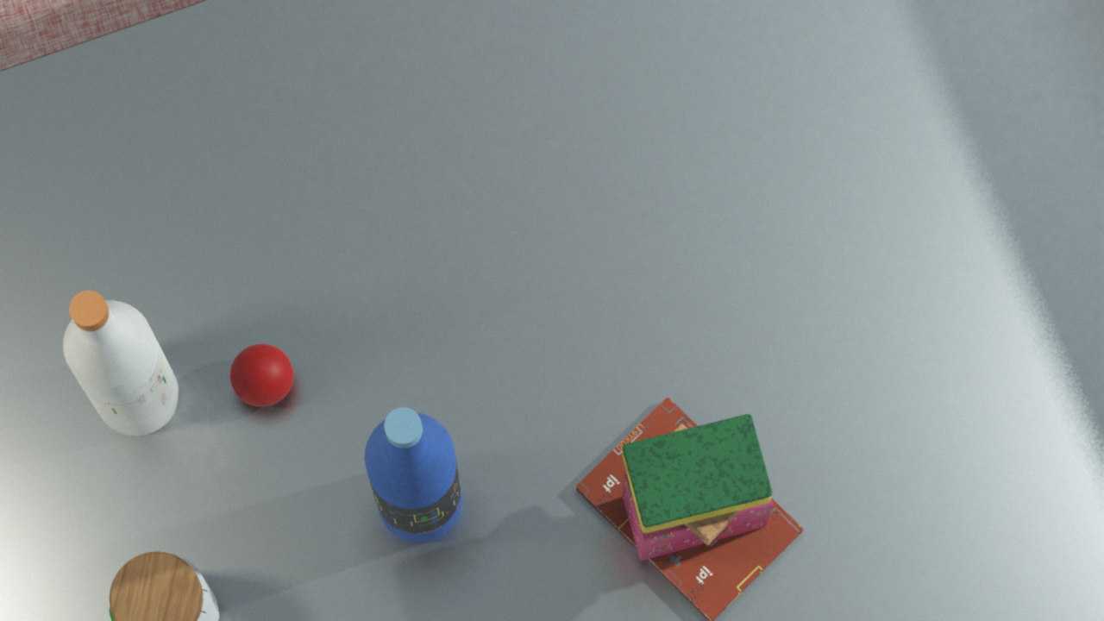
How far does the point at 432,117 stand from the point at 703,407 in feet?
1.217

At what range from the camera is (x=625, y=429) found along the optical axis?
2.774 metres

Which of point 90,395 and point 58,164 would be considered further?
point 58,164

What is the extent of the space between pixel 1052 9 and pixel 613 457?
0.598 m

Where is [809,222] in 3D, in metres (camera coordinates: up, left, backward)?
(0.081, -0.236, -2.824)

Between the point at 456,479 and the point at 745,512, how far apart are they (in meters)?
0.250

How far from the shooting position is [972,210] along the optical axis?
2.827 metres

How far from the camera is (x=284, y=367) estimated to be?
2.742 m

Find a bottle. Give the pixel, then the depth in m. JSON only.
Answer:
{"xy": [120, 365], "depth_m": 2.576}

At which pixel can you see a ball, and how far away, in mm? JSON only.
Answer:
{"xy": [261, 375], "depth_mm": 2731}

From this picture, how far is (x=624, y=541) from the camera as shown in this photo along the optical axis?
9.015ft

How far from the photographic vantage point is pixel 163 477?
2764mm

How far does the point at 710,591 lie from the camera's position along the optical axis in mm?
2720

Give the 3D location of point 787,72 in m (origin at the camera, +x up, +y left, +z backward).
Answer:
(0.222, -0.219, -2.862)

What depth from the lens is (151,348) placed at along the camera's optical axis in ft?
8.535

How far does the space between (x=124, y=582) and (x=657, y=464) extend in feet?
1.531

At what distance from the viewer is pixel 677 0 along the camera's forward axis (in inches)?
113.43

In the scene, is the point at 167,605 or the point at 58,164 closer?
the point at 167,605
